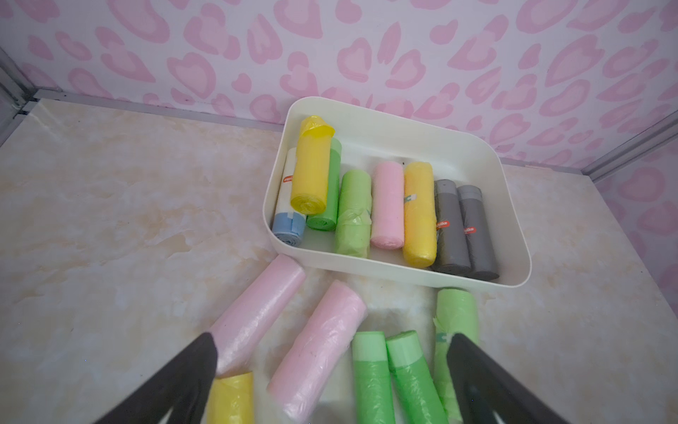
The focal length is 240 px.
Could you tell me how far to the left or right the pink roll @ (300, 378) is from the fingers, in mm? It comes to 31 millimetres to the left.
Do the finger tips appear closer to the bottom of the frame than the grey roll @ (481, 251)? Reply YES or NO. YES.
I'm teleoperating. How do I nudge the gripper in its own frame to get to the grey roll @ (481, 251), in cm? The gripper should go 22 centimetres to the right, 12 centimetres down and 23 centimetres forward.
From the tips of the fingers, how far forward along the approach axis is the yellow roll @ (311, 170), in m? 0.24 metres in the pointing direction.
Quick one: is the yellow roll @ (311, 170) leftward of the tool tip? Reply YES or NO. YES.
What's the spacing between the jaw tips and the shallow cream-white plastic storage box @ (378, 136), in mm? That's about 392 millimetres.
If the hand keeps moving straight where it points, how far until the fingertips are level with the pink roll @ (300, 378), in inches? 3 inches ahead.
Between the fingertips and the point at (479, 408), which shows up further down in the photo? The point at (479, 408) is further down in the photo.
